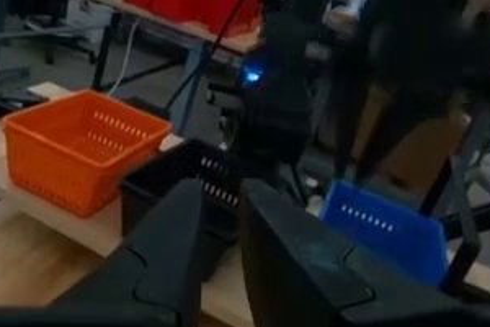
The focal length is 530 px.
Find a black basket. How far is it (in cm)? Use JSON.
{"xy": [195, 161], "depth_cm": 57.1}
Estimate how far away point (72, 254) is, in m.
0.506
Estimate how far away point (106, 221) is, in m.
0.485
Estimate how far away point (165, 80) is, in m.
3.757
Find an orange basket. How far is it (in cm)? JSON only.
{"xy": [103, 133], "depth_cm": 60.2}
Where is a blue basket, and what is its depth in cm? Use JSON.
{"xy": [376, 223], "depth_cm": 53.4}
